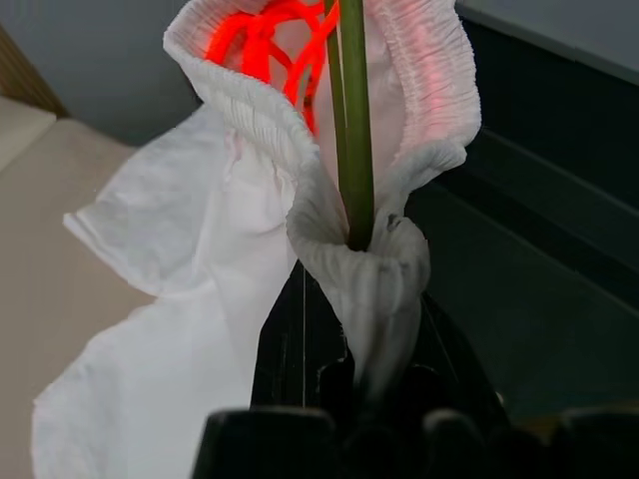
point <267, 342> range from camera	66 millimetres
front-most of point <22, 390>, point <385, 233>	point <385, 233>
depth order point <304, 181> vs point <170, 314> - farther	point <170, 314>
point <377, 242> camera distance	74 millimetres
point <406, 144> distance from lens	111 millimetres
